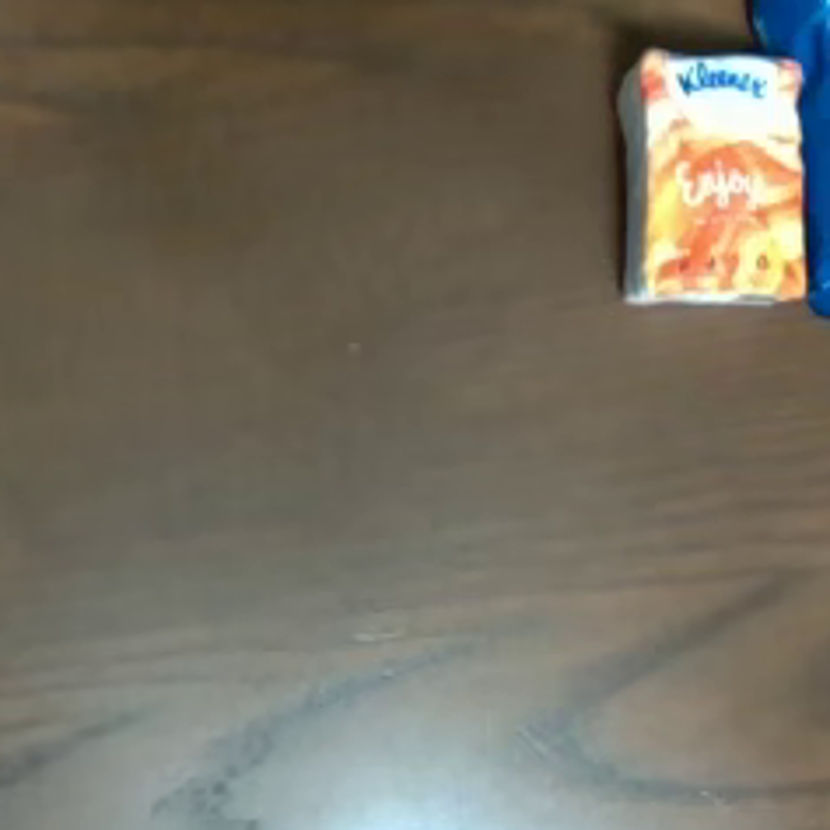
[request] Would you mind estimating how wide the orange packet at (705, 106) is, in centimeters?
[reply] 5.5
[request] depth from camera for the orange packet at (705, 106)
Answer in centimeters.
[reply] 33.4
